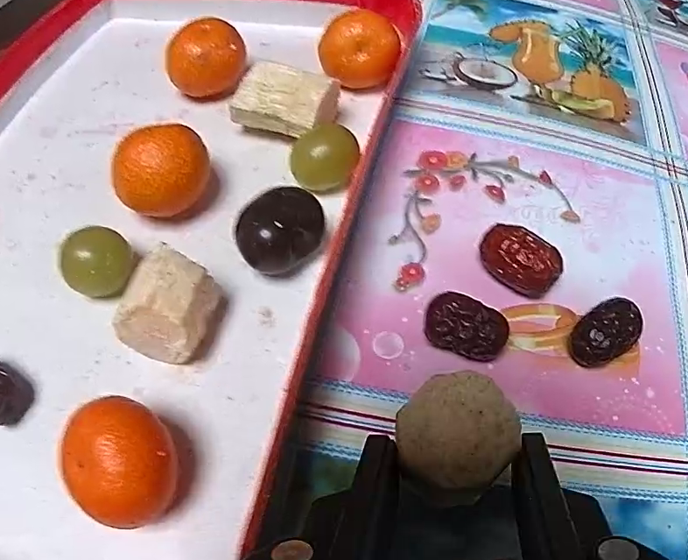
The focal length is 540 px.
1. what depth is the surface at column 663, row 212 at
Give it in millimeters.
204 millimetres.
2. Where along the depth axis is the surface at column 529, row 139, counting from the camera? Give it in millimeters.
226 millimetres.
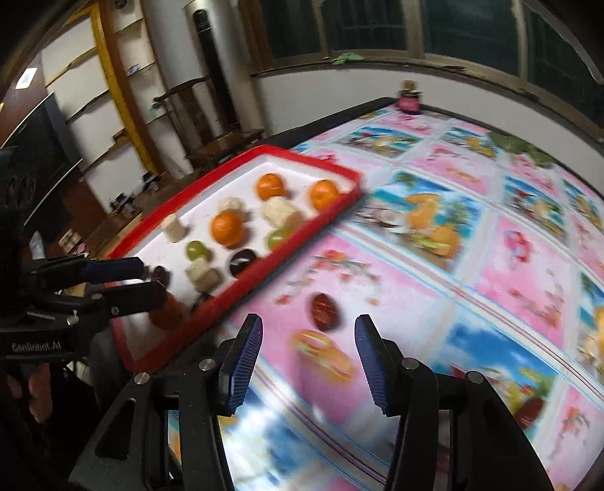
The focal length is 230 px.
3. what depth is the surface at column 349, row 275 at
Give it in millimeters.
193 millimetres.
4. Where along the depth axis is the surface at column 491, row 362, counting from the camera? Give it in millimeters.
119 millimetres.
